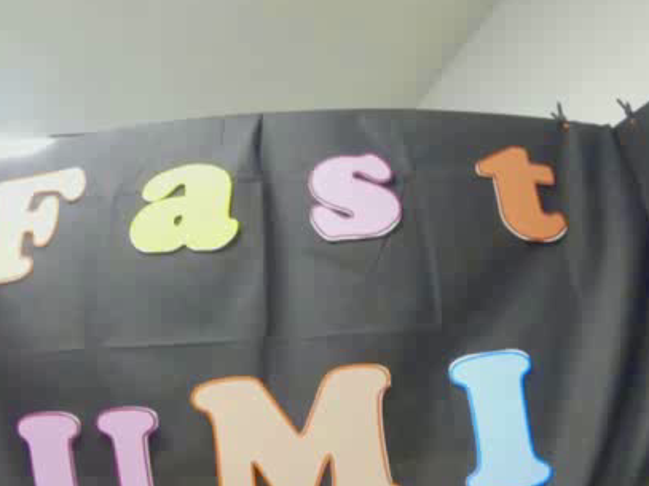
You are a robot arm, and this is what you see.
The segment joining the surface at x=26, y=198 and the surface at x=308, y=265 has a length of 764 mm.
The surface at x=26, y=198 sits 1179 mm from the camera.
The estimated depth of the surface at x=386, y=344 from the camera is 908 mm.
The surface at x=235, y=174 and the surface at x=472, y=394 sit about 716 mm from each other.
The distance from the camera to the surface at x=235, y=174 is 1139 mm.
